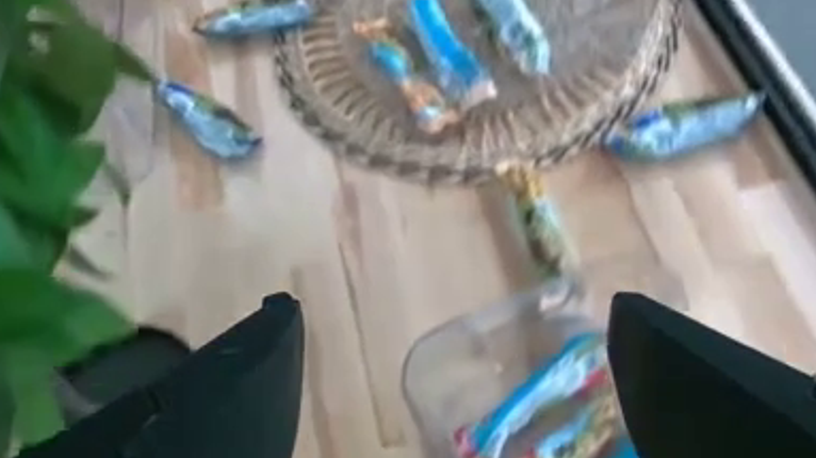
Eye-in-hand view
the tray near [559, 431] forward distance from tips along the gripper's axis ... 27 cm
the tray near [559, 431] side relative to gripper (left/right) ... Right
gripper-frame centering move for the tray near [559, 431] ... Right by 9 cm, then down by 23 cm
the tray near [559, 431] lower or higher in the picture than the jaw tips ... Lower
